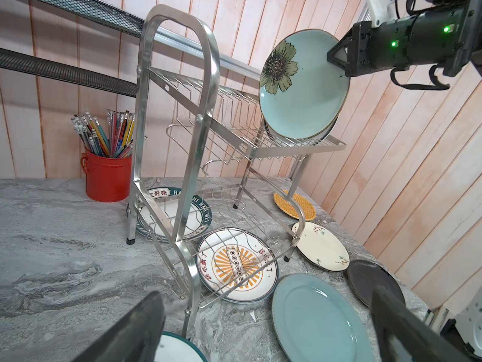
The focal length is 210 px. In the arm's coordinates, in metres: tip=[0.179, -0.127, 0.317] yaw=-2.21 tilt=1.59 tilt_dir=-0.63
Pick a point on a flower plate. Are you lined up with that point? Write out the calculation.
Flower plate: pixel (304, 85)
Where the gripper would land if it went straight down: below the image
Gap right in the image ≈ 0.056 m
Gap up in the image ≈ 0.409 m
Image right, in the arm's axes = (cos(yaw), sin(yaw)) = (cos(-2.21), sin(-2.21)) = (-0.597, -0.803)
Image up, in the arm's axes = (-sin(yaw), cos(yaw)) = (0.803, -0.597)
Move = gap right × image right + gap up × image up = 0.056 × (-0.597, -0.803) + 0.409 × (0.803, -0.597) = (0.295, -0.289) m
New position = tip + move = (0.179, -0.127) + (0.295, -0.289) = (0.474, -0.416) m
Length of the move = √(0.295² + (-0.289)²) = 0.413 m
Lined up (within 0.02 m)? 0.413 ≥ 0.02, so no
